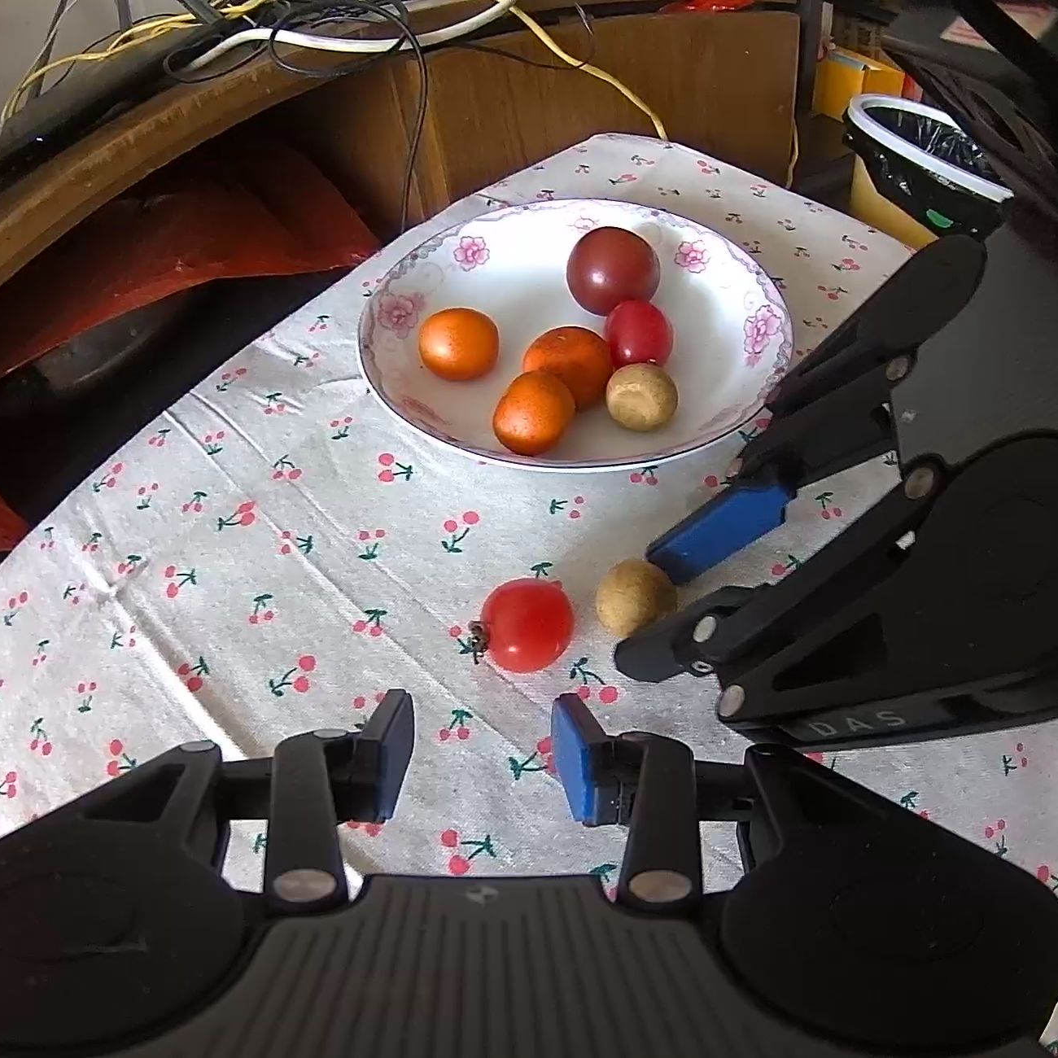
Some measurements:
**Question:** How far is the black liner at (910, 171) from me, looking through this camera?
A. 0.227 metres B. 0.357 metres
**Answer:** B

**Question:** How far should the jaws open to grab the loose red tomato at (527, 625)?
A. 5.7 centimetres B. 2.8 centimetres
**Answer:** B

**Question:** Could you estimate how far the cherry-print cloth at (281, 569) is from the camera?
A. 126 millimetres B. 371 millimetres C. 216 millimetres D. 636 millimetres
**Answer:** C

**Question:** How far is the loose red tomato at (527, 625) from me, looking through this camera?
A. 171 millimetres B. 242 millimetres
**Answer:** A

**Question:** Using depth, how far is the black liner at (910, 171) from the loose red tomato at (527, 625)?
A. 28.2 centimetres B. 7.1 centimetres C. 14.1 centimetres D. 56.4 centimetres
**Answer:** D

